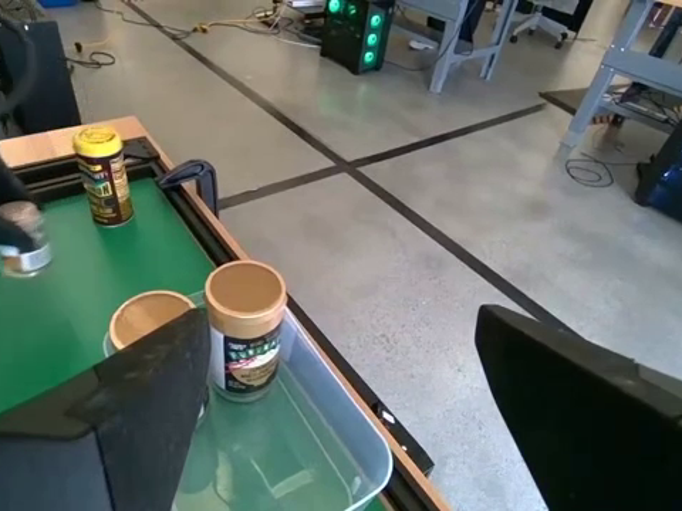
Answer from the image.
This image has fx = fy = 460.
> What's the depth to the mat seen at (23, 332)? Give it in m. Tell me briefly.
Looks like 0.40 m.
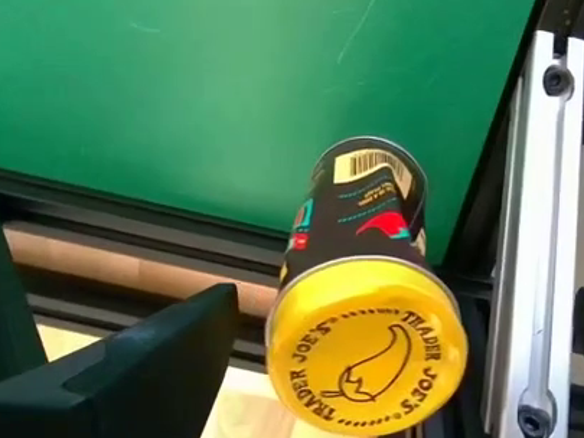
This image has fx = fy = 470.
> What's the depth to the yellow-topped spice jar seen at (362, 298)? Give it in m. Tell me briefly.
Looks like 0.10 m.
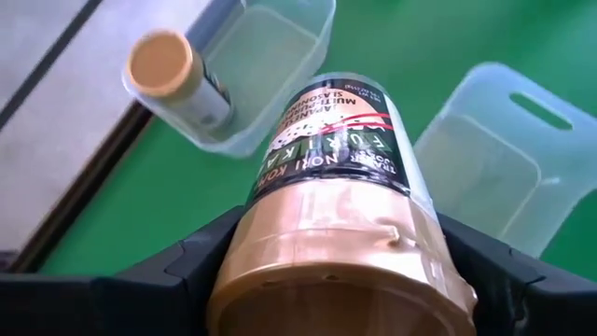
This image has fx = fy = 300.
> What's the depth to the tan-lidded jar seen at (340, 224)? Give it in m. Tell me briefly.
Looks like 0.07 m.
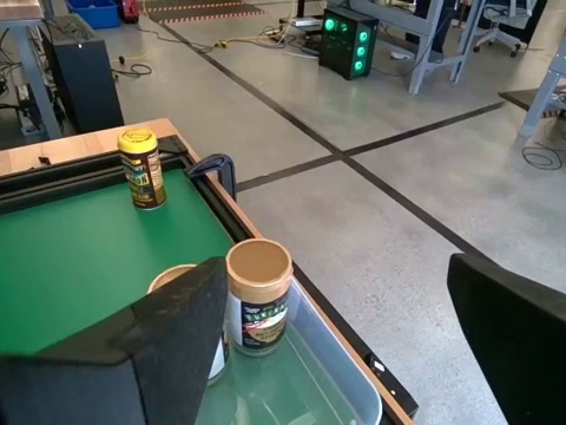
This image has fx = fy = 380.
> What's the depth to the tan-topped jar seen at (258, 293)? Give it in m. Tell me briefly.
Looks like 0.33 m.
